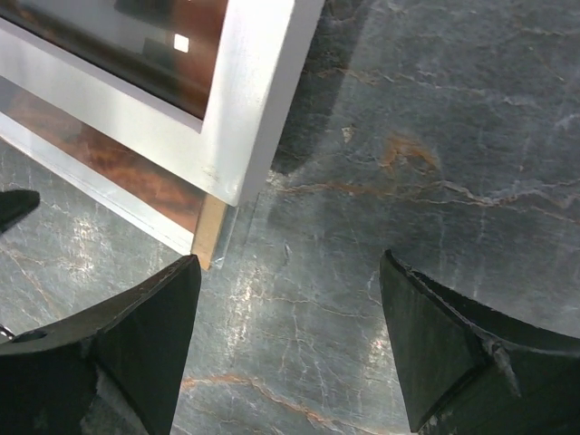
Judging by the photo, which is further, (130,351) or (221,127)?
(221,127)

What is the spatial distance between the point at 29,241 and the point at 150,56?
18.3 cm

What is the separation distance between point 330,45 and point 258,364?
0.16 meters

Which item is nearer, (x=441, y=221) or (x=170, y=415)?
(x=170, y=415)

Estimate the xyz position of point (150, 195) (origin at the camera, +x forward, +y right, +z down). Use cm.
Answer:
(18.6, -6.6, -1.0)

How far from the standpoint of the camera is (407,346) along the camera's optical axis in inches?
4.47

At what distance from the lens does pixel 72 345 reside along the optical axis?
0.07 meters

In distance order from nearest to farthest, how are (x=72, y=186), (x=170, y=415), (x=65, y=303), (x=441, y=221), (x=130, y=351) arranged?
1. (x=130, y=351)
2. (x=170, y=415)
3. (x=441, y=221)
4. (x=72, y=186)
5. (x=65, y=303)

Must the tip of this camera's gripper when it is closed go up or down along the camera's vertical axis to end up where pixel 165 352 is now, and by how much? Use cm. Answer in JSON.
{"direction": "down", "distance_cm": 2.0}

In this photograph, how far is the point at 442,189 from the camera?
0.13 m

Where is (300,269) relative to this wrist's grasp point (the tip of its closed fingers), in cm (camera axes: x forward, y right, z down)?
(2.3, 0.5, 0.6)

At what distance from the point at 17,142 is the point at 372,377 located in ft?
0.75

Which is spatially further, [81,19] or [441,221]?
[81,19]

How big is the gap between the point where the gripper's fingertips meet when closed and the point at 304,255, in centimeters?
2.0

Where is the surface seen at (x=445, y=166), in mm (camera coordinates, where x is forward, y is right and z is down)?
(129, 52, -17)

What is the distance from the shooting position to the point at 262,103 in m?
0.12

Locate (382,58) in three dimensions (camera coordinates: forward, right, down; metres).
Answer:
(0.125, 0.030, -0.051)

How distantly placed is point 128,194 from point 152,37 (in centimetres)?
7.8

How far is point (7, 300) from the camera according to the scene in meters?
0.31

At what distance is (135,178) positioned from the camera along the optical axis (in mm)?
187

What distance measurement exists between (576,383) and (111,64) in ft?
0.59

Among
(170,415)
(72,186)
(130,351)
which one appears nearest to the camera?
(130,351)

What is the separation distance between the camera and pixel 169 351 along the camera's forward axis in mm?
111

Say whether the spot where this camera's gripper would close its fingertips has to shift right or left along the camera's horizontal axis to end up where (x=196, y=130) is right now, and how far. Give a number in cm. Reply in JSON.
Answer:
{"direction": "left", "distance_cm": 3.1}

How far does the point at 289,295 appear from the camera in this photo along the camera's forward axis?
18.1 centimetres

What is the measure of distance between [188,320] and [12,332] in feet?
0.97

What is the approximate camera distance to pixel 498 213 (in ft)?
0.42
